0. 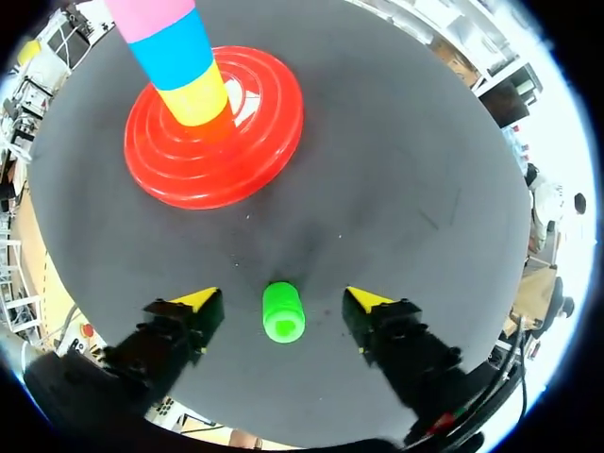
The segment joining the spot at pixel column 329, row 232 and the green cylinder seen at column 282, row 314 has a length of 3.2 inches.
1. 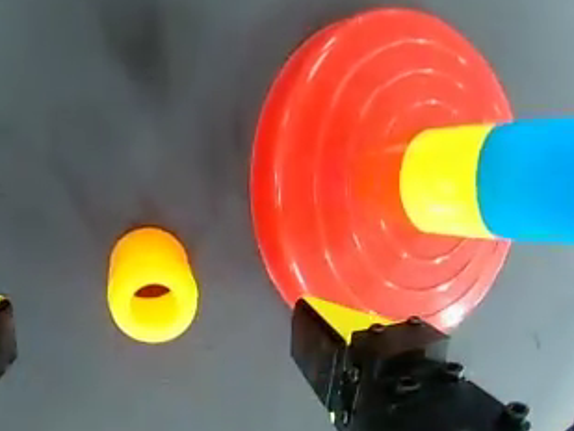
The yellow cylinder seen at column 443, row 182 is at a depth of 5.8 inches.
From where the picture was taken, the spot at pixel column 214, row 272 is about 6.5 inches away.
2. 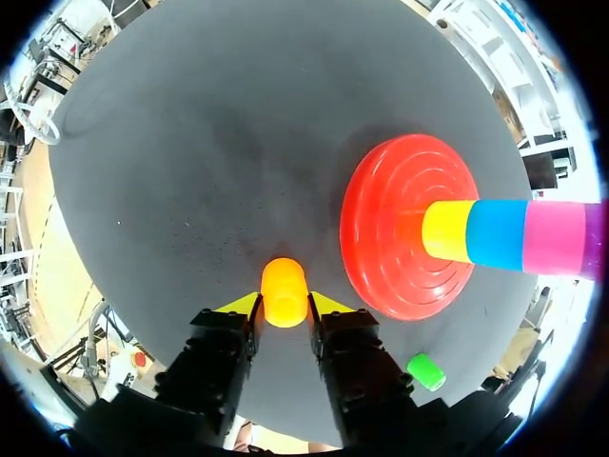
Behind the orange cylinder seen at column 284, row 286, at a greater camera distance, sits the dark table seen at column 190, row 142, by 1.2 inches.
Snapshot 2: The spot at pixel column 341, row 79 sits 5.7 inches from the camera.
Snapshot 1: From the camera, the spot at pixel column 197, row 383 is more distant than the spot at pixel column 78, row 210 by 1.1 inches.
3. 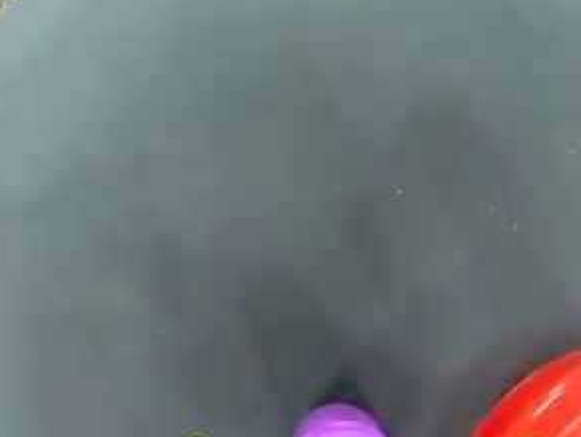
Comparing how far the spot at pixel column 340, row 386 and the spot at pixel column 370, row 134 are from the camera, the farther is the spot at pixel column 370, row 134.
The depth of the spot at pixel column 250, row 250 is 6.8 inches.
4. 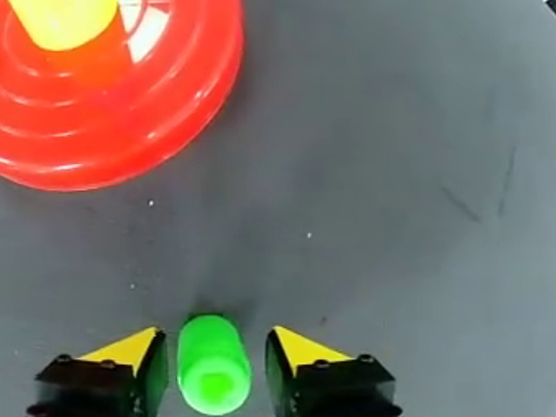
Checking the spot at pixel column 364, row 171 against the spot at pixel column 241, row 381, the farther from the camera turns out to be the spot at pixel column 364, row 171.
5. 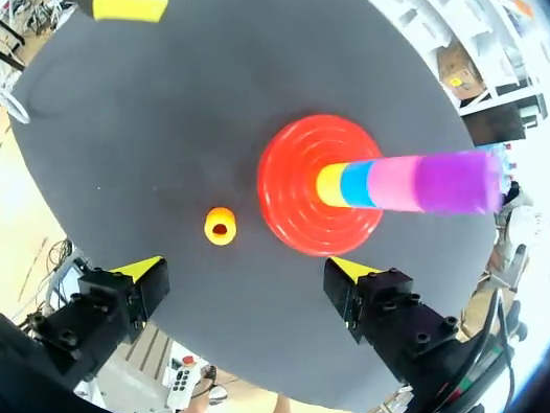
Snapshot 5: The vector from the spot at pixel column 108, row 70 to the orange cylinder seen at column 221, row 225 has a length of 10.3 inches.
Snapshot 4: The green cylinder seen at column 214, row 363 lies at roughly 3.9 inches from the camera.
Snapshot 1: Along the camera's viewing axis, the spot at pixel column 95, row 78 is 5.4 inches out.
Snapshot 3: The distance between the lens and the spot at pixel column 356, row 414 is 4.9 inches.
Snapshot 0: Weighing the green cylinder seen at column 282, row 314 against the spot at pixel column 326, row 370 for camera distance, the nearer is the green cylinder seen at column 282, row 314.
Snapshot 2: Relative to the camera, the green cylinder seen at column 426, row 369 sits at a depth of 5.6 inches.
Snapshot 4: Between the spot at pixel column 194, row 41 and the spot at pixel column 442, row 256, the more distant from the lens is the spot at pixel column 442, row 256.
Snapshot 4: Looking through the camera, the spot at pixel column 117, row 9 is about 5.3 inches away.
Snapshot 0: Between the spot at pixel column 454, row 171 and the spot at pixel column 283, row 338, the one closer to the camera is the spot at pixel column 283, row 338.
